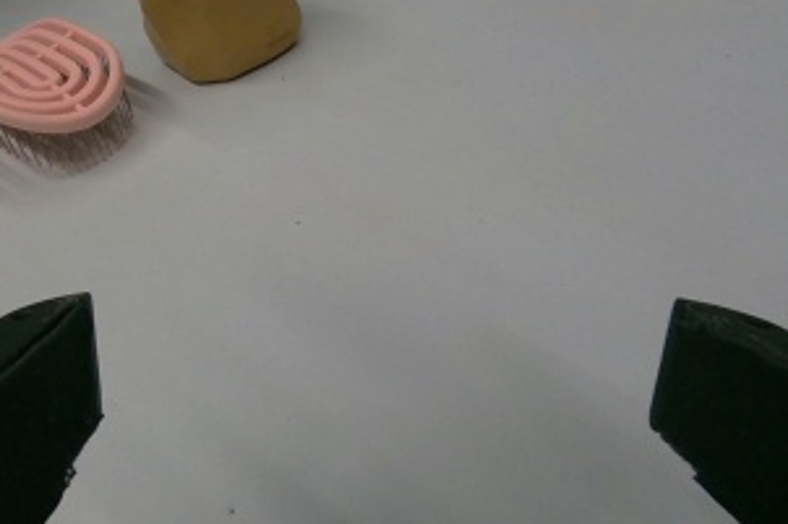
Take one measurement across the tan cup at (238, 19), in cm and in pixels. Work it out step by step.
Actual size ≈ 8.3 cm
Edge pixels: (144, 19), (301, 19)
Size in pixels = 301 - 144 = 157 px
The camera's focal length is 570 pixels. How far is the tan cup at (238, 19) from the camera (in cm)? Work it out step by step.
Depth = focal length * actual size / size in pixels = 570 * 8.3 / 157 = 30.1 cm
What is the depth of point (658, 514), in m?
0.138
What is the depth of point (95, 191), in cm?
25.6
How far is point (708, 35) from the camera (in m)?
0.277
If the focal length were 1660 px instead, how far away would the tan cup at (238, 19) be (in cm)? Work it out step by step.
Depth = focal length * actual size / size in pixels = 1660 * 8.3 / 157 = 87.8 cm
